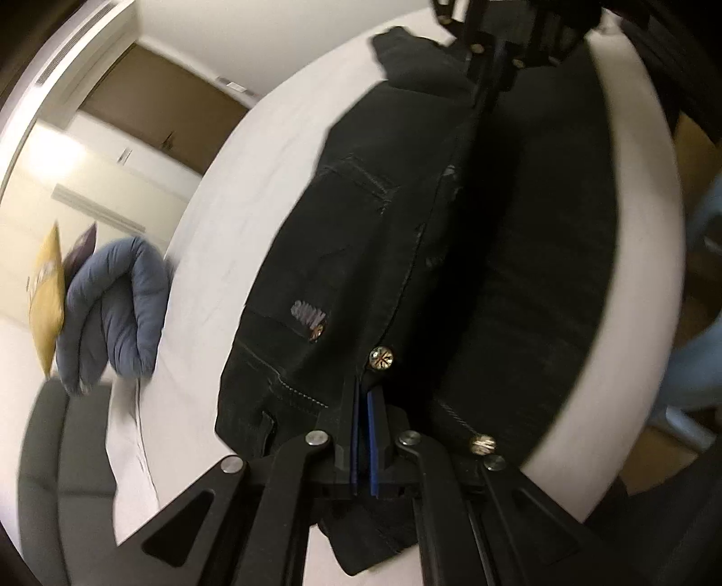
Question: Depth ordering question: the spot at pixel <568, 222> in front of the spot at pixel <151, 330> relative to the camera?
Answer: Yes

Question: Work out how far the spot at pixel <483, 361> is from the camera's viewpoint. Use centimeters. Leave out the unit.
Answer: 12.4

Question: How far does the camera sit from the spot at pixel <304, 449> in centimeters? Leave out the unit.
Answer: 7.3

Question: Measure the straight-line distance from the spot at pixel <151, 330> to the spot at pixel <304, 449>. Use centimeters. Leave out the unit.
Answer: 87.2

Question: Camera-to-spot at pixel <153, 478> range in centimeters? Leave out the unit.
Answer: 54.2

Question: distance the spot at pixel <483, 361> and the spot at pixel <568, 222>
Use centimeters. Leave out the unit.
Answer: 9.0

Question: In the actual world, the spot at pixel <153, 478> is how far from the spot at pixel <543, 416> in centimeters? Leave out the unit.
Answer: 94.4

